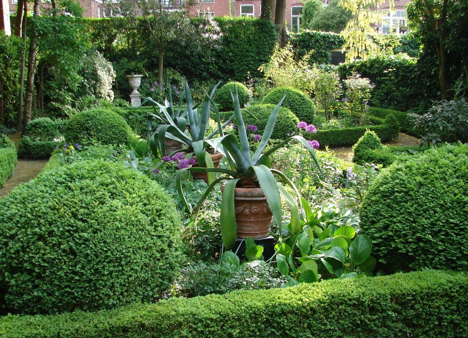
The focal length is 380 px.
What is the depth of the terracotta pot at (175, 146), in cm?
537.9
